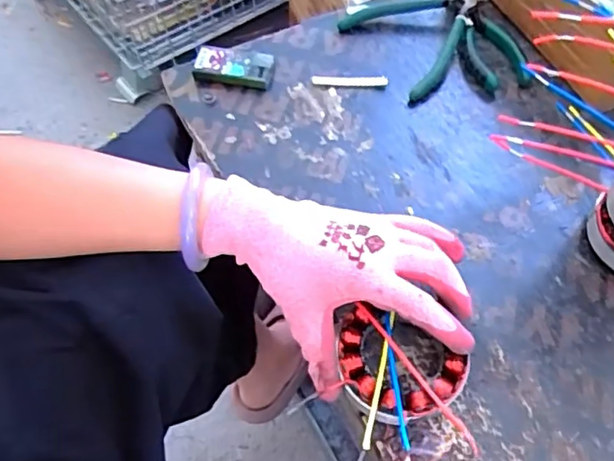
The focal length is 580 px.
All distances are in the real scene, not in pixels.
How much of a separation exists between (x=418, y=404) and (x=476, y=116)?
0.918 feet

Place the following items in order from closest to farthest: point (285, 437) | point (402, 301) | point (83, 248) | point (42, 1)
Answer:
point (402, 301), point (83, 248), point (285, 437), point (42, 1)

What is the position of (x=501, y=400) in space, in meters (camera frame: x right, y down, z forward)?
(0.133, 0.117, 0.384)

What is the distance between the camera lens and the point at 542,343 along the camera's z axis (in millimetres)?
402

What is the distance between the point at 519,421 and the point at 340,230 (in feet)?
0.581

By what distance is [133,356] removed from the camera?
429mm

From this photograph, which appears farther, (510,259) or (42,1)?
(42,1)

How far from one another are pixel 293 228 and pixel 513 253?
0.625 ft

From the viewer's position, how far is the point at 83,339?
0.429 meters

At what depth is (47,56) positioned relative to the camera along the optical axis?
1.439 metres

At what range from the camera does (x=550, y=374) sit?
391 mm

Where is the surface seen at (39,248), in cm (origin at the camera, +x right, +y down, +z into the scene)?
(-17.0, 1.2, 39.0)

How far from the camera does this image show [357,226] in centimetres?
36.9

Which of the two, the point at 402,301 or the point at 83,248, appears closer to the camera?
the point at 402,301

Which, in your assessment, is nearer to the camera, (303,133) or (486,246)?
(486,246)

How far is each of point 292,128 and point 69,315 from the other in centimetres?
23.0

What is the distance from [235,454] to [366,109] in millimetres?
623

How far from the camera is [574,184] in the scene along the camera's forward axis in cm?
46.9

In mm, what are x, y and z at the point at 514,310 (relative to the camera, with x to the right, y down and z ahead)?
(154, 59, 418)

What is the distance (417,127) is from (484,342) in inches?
8.07

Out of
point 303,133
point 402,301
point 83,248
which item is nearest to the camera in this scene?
point 402,301

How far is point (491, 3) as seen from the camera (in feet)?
1.839

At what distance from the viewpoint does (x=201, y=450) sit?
91.6 cm
